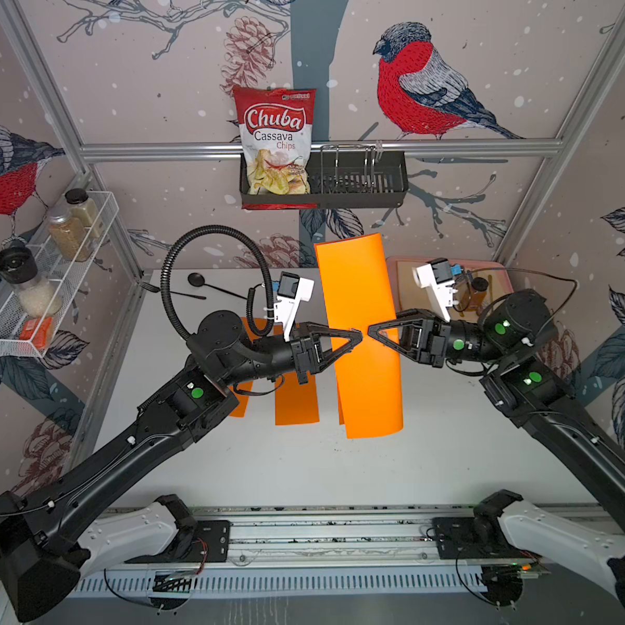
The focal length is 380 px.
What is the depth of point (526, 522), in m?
0.60
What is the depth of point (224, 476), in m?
0.86
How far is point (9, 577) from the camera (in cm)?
41.3
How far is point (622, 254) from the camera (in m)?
0.80
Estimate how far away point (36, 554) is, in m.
0.37
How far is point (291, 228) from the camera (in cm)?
118.2
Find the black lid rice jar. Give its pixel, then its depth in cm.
(16, 264), 65.0 cm
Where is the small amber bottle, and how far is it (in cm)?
(479, 285), 107.7 cm
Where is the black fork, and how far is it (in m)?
(151, 287), 1.200 m
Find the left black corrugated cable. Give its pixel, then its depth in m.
(165, 263), 0.420 m
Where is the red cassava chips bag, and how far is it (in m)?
(276, 125), 0.830 m
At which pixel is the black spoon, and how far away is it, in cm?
(195, 279), 118.9 cm
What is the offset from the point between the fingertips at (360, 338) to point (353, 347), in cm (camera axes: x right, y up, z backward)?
-0.9, -1.3, -0.3
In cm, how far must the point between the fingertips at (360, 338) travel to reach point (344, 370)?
5.4
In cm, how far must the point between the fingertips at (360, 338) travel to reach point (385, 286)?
8.4
